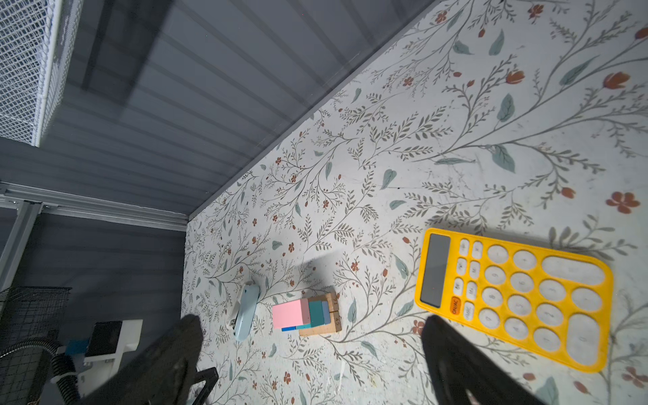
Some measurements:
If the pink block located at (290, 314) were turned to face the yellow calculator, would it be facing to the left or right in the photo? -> Right.
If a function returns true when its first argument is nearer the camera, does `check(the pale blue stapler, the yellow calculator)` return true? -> No.
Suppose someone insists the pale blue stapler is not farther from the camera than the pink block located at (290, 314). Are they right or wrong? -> Wrong.
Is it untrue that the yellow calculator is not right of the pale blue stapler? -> Yes.
